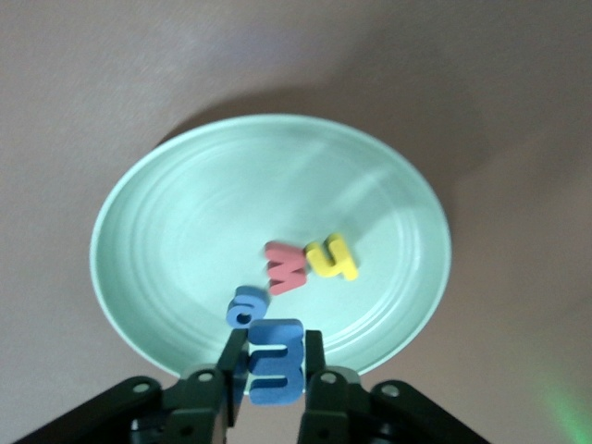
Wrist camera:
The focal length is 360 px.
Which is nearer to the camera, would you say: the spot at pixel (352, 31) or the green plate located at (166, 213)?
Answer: the spot at pixel (352, 31)
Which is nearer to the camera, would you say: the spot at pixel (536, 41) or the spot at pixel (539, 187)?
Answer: the spot at pixel (536, 41)
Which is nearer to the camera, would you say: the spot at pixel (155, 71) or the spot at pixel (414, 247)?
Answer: the spot at pixel (155, 71)
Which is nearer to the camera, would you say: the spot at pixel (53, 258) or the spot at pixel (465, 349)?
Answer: the spot at pixel (53, 258)
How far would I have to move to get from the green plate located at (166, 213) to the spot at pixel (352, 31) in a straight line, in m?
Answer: 0.133 m
